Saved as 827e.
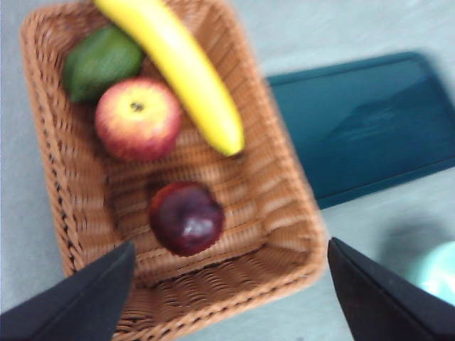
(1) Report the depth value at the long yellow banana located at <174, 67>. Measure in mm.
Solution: 287 mm
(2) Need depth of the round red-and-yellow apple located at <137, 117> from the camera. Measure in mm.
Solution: 251 mm
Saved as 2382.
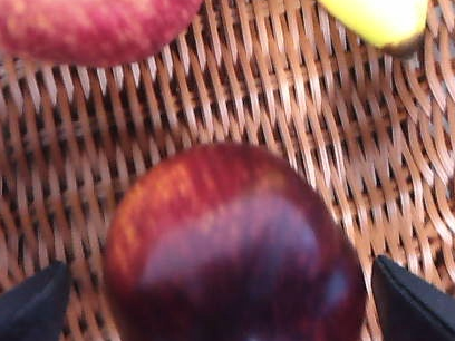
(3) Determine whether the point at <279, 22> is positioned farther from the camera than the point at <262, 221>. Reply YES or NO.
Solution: YES
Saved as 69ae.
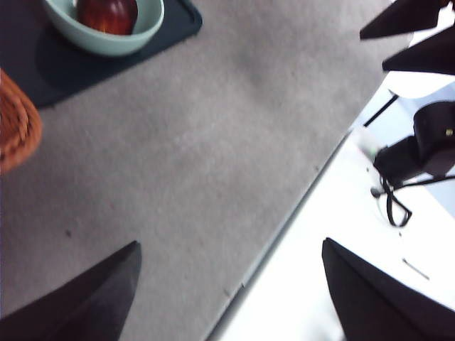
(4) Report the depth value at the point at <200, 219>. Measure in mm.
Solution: 346 mm
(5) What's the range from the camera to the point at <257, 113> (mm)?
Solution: 447 mm
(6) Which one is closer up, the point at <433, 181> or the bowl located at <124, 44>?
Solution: The bowl located at <124, 44>
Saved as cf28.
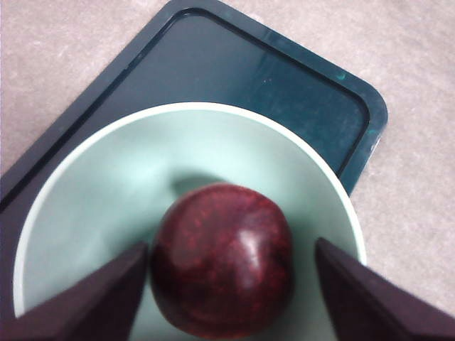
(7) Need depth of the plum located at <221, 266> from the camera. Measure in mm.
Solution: 105 mm
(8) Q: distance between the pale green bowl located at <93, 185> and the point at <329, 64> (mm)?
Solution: 162 mm
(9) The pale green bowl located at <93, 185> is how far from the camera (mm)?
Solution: 141 mm
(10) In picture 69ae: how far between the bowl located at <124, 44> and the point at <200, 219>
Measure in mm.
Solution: 193 mm
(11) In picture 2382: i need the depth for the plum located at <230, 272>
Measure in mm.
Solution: 101 mm
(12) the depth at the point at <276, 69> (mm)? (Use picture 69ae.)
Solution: 503 mm
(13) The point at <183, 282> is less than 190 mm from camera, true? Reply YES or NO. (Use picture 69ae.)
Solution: NO
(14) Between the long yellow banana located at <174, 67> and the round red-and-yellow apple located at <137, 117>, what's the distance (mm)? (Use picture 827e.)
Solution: 65 mm
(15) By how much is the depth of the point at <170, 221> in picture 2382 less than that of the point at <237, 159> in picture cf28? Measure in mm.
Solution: 53 mm
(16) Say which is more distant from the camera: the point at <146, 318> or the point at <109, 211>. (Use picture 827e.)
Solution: The point at <109, 211>
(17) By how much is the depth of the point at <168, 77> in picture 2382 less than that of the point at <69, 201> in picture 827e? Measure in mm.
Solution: 80 mm
